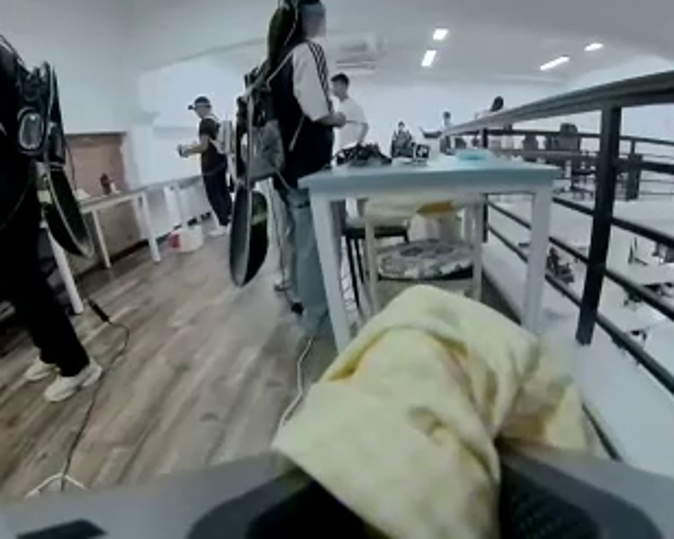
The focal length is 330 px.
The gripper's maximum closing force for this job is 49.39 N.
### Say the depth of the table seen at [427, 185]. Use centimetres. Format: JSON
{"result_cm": 90}

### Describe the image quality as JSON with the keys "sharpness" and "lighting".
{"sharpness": "soft", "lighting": "bright indoor"}

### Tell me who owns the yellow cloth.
I can't tell who owns the yellow cloth from the photo.

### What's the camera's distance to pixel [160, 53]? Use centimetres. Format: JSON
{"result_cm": 337}

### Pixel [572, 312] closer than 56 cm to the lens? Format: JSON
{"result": false}

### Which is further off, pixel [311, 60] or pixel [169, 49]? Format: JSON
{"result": "pixel [169, 49]"}

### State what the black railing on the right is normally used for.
A railing is normally used to keep people from falling over an edge.

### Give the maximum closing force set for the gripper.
The gripper's maximum closing force is 49.39 N.

